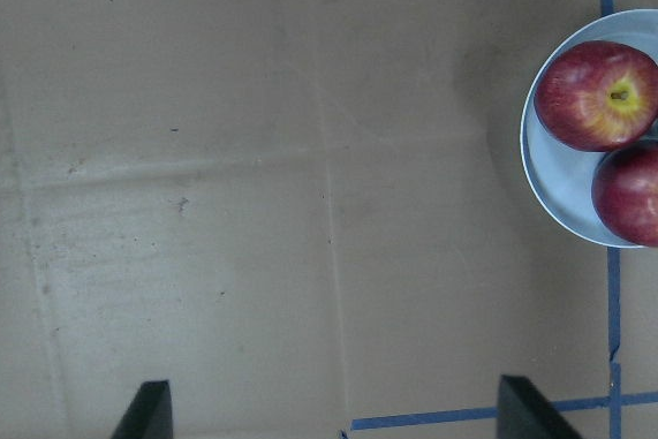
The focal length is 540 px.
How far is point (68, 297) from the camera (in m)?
0.46
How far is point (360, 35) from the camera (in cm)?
42.3
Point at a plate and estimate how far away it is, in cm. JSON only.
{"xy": [559, 172], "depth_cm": 43.0}
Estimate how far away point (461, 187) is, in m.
0.44
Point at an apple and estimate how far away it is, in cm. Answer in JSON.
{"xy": [597, 91], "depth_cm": 35.8}
